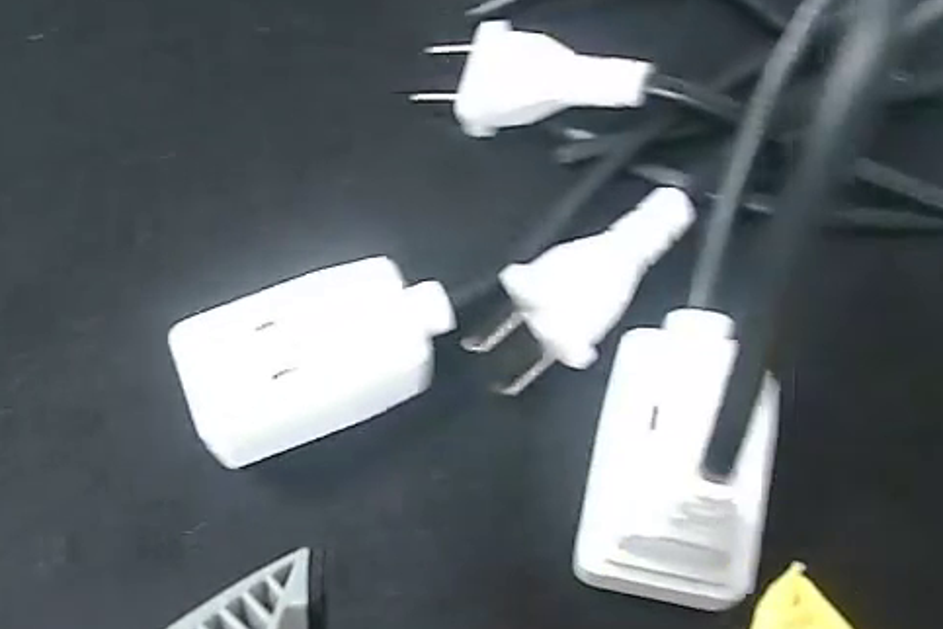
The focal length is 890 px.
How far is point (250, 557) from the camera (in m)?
0.184
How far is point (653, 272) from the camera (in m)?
0.182
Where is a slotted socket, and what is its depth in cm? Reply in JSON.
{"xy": [311, 356], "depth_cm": 17.4}
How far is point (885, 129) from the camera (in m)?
0.180
